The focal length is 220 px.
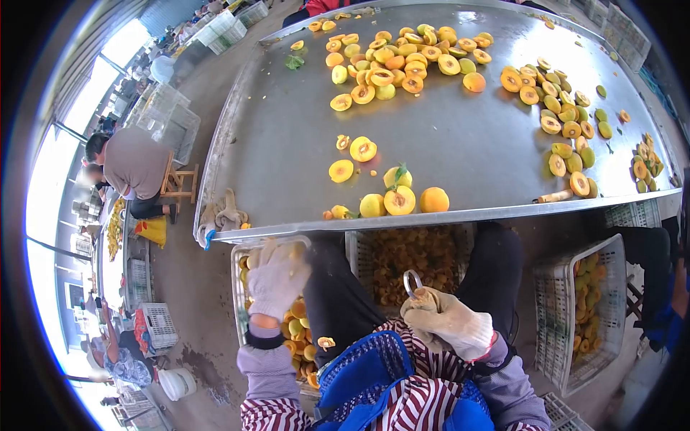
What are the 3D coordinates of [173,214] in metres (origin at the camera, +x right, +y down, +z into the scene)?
(-1.439, -0.022, 1.212)

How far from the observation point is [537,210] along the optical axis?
0.34 metres

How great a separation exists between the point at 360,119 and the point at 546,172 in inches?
20.24

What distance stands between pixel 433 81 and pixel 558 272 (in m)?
0.75

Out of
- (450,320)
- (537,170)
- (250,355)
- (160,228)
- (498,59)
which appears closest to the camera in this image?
(450,320)

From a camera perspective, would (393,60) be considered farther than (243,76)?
No

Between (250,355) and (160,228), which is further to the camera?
(160,228)

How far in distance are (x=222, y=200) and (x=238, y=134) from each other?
268 mm

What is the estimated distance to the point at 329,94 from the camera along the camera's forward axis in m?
0.61

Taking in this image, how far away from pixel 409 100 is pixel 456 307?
52.6 centimetres

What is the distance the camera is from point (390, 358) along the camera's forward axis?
0.33 metres

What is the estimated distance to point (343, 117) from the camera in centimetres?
58.0

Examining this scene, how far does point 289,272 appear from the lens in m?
0.37

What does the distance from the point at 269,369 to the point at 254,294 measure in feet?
0.43

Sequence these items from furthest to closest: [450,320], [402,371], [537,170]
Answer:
[537,170] > [402,371] > [450,320]

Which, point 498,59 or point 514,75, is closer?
point 514,75

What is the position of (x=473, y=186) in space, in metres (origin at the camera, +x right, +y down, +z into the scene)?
(0.240, -0.068, 0.435)

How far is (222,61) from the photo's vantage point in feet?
6.22

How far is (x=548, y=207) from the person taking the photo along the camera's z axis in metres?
0.34

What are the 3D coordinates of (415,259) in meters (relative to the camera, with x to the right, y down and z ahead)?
(0.191, 0.154, 0.783)

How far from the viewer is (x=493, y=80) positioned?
1.570ft

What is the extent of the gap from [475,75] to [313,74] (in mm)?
549

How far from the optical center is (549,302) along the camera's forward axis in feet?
1.80
